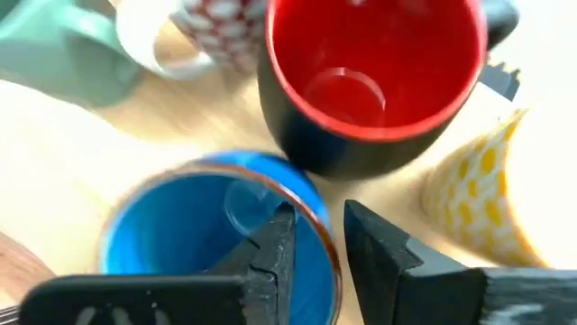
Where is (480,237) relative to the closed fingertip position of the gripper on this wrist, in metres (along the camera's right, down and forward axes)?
(0.073, 0.015, 0.020)

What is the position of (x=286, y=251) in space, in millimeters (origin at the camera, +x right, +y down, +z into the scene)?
(-2, 21, 70)

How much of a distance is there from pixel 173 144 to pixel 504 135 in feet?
0.673

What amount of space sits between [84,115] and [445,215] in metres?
0.267

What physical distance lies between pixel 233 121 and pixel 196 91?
4.0cm

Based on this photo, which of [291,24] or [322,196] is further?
[322,196]

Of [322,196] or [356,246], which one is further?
[322,196]

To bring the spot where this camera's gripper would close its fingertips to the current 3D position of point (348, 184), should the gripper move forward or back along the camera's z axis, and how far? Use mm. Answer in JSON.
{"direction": "forward", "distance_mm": 103}

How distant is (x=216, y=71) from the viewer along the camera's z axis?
23.1 cm

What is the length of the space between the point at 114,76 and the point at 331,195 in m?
0.171

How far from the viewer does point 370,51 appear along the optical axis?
0.176 m

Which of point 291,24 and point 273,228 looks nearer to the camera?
point 273,228

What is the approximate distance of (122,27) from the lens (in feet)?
0.445

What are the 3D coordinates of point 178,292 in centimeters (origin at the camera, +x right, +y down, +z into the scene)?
(-1.4, 1.5, 3.5)

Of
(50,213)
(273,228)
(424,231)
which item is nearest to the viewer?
(273,228)

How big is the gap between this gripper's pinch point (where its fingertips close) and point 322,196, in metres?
0.103

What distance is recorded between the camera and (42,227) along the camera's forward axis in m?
0.258

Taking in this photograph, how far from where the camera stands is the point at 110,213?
0.846ft

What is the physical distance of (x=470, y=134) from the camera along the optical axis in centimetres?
21.6

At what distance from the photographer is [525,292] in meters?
0.035

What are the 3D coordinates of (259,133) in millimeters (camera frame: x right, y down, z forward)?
(-26, -23, 221)

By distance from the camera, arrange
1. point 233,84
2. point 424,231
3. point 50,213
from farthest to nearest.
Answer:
point 50,213 > point 233,84 > point 424,231

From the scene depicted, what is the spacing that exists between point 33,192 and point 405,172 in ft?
1.059

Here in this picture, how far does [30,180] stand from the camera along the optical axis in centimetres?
26.6

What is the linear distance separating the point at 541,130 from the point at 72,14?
21.9 centimetres

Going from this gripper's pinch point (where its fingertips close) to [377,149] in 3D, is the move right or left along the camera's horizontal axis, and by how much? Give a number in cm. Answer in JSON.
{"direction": "right", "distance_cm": 2.3}

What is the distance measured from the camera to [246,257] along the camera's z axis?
0.209ft
